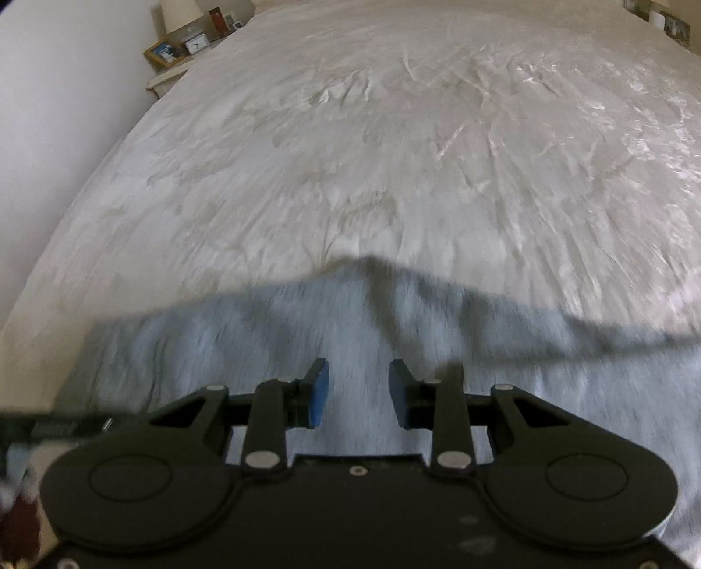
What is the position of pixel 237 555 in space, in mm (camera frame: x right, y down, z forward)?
(-18, 37, 34)

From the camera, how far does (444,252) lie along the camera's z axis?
0.785 feet

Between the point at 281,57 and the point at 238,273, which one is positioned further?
the point at 281,57

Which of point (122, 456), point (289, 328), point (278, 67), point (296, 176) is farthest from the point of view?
point (278, 67)

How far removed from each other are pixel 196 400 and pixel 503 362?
0.582 ft

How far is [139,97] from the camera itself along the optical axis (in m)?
1.15

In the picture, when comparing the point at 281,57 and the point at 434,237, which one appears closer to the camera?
the point at 434,237

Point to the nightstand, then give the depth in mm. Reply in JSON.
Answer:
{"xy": [168, 74], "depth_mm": 1155}

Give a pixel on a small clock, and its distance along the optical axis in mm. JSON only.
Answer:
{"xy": [195, 44], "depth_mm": 1164}

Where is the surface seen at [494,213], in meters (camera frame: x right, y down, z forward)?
(0.115, -0.074, 0.249)

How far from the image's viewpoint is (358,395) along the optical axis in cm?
19.8

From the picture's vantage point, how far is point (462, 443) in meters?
0.06

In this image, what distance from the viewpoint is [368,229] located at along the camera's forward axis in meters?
0.26

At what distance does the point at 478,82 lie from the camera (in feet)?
1.15

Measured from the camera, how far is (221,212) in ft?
1.02

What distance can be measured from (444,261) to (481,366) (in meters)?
0.08

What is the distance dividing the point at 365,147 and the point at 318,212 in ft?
0.32

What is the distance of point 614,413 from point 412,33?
67.5 centimetres

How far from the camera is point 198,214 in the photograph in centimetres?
31.8
